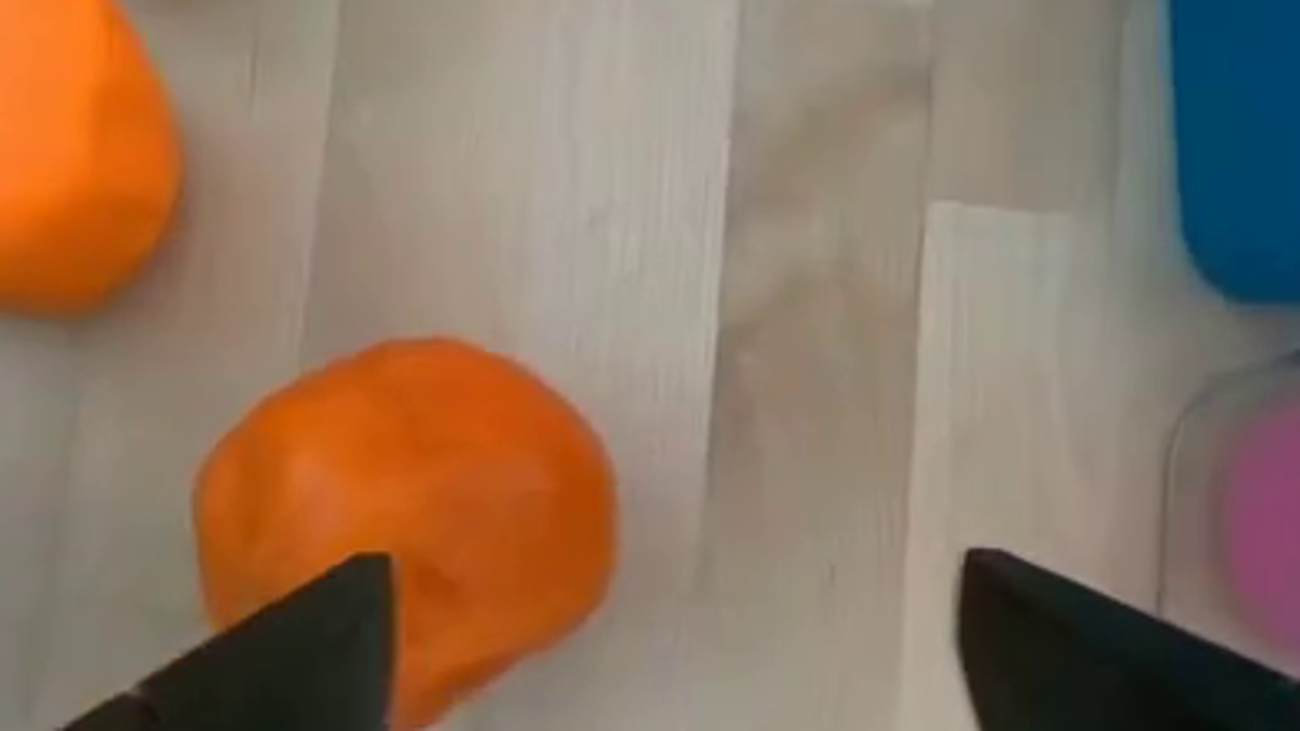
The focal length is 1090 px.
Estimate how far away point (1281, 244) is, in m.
0.224
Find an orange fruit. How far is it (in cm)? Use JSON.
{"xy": [413, 523], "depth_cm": 17.3}
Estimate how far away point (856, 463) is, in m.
0.248
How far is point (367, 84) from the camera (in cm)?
24.8
